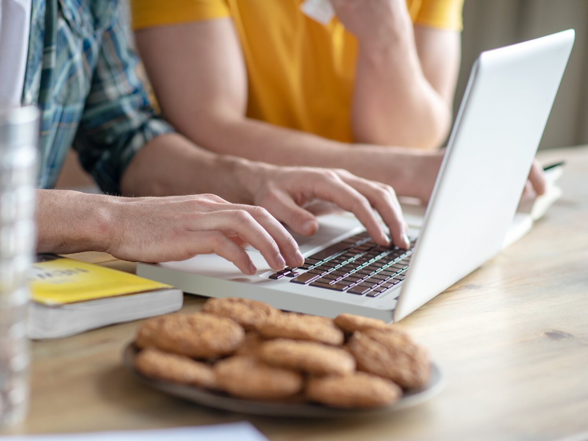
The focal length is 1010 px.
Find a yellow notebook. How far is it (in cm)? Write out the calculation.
Position in the image: (90, 297)
Endpoints: (31, 297), (182, 297)
Apparent size = 182 - 31 = 151 px
Physical size ≈ 12.0 cm
Depth = focal length × physical size / apparent size = 1010 × 12.0 / 151 = 80.3 cm
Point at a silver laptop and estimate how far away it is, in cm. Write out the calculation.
Position in the image: (449, 211)
Endpoints: (198, 294), (572, 44)
Apparent size = √((572 - 198)² + (294 - 44)²) = 450 px
Physical size ≈ 39.1 cm
Depth = focal length × physical size / apparent size = 1010 × 39.1 / 450 = 87.8 cm
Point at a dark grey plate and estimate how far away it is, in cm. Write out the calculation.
Position in the image: (280, 407)
Endpoints: (123, 362), (431, 397)
Apparent size = √((431 - 123)² + (397 - 362)²) = 310 px
Physical size ≈ 20.4 cm
Depth = focal length × physical size / apparent size = 1010 × 20.4 / 310 = 66.5 cm
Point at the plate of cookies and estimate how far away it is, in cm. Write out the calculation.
Position in the image: (283, 361)
Endpoints: (125, 349), (440, 375)
Apparent size = √((440 - 125)² + (375 - 349)²) = 316 px
Physical size ≈ 21.6 cm
Depth = focal length × physical size / apparent size = 1010 × 21.6 / 316 = 69.0 cm
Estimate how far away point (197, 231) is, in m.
0.90
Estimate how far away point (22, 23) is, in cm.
114.6
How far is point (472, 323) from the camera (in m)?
0.86
